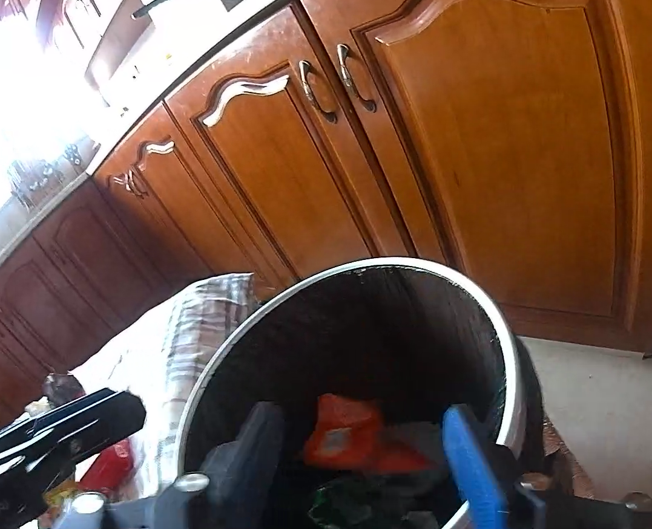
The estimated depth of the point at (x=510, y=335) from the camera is 6 inches.
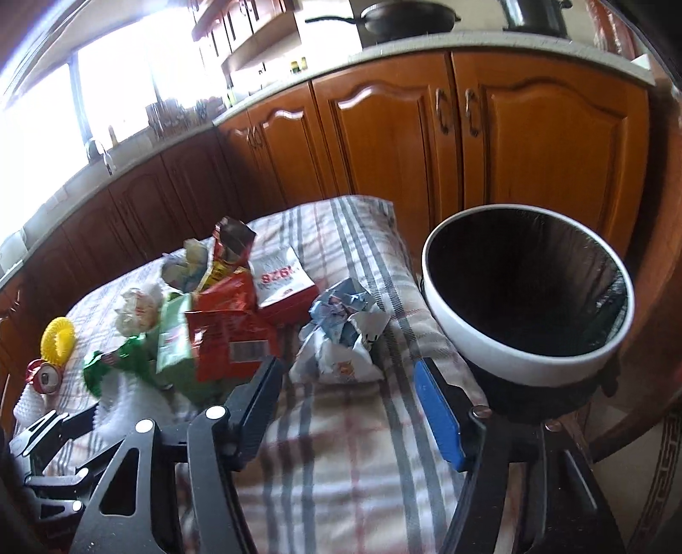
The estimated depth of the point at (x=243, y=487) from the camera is 5 inches.
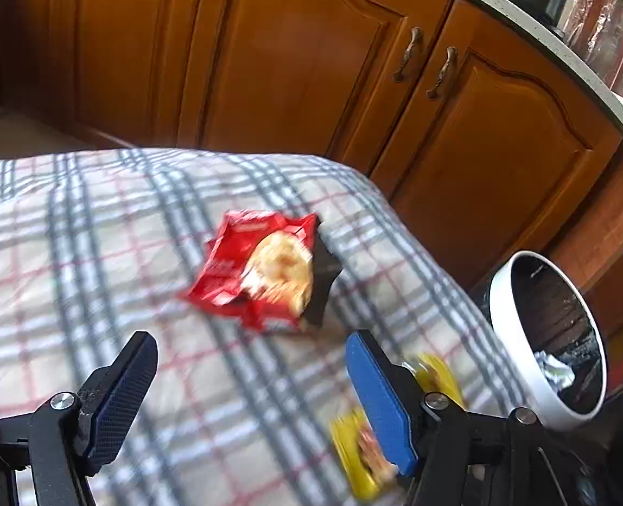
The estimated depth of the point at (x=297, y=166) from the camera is 12 inches.
